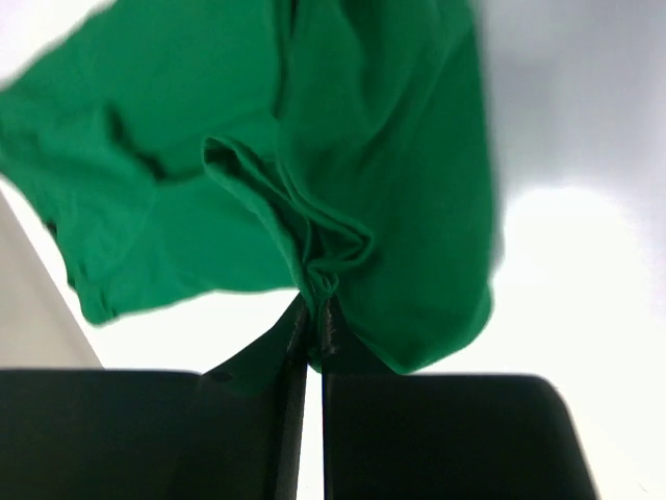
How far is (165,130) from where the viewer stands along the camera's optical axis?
0.294 metres

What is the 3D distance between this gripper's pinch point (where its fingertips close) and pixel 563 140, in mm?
135

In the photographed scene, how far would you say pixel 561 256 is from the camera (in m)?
0.206

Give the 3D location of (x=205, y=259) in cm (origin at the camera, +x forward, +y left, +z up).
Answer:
(32.3, 10.1, -0.5)

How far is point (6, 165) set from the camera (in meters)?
0.411

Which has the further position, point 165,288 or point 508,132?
point 165,288

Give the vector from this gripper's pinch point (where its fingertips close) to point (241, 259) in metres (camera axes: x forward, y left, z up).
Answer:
(0.158, 0.062, 0.012)

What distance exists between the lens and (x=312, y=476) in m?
0.068

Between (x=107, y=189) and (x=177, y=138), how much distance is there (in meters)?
0.099

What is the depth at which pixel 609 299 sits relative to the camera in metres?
0.204

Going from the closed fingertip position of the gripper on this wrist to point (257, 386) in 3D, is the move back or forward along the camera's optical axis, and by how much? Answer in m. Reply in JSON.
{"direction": "back", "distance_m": 0.081}

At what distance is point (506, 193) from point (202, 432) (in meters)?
0.202

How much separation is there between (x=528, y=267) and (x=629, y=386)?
85 millimetres

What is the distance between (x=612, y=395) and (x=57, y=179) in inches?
18.13

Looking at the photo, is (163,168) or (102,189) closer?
(163,168)

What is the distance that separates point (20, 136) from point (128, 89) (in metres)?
0.167

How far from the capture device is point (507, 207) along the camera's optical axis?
208 millimetres

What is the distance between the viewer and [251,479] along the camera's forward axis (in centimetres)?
5.5

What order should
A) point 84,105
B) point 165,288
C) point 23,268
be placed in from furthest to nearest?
point 23,268
point 165,288
point 84,105

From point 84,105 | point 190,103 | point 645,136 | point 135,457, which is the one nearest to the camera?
point 135,457

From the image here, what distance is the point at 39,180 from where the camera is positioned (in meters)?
0.396

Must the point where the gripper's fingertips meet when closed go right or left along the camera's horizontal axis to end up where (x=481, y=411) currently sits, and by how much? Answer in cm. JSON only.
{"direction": "right", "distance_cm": 1.8}

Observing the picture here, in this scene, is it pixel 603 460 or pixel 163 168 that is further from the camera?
pixel 163 168

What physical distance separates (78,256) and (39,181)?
0.081 meters

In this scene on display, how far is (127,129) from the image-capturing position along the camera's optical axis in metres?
0.309

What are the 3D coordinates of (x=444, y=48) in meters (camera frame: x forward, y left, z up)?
(0.176, -0.049, 0.089)

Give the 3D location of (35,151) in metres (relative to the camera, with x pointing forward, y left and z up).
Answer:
(0.375, 0.275, 0.095)
